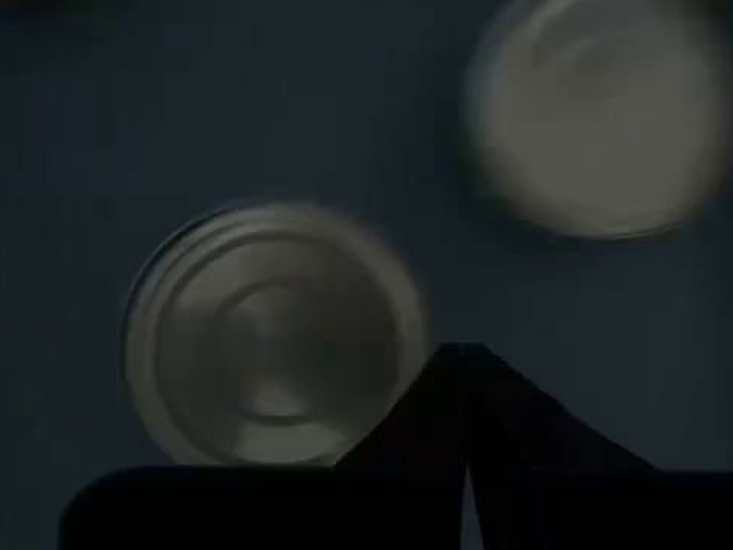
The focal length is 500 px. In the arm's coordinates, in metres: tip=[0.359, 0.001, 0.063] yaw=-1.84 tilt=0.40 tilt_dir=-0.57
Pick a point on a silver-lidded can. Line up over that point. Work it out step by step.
Silver-lidded can: at (275, 332)
Going straight down, the gripper lands at: (420, 334)
Gap right in the picture: about -0.045 m
Gap up in the picture: about 0.003 m
Picture right, in the arm's axes = (cos(yaw), sin(yaw)) = (cos(-1.84), sin(-1.84)) = (-0.266, -0.964)
Picture up, in the arm's axes = (-sin(yaw), cos(yaw)) = (0.964, -0.266)
Move = gap right * picture right + gap up * picture up = -0.045 * (-0.266, -0.964) + 0.003 * (0.964, -0.266) = (0.015, 0.043) m
Target = tip + move = (0.359, 0.001) + (0.015, 0.043) = (0.374, 0.044) m
Length of the move = sqrt(0.015^2 + 0.043^2) = 0.046 m
Lined up before moving (within 0.02 m)? 0.046 >= 0.02, so no
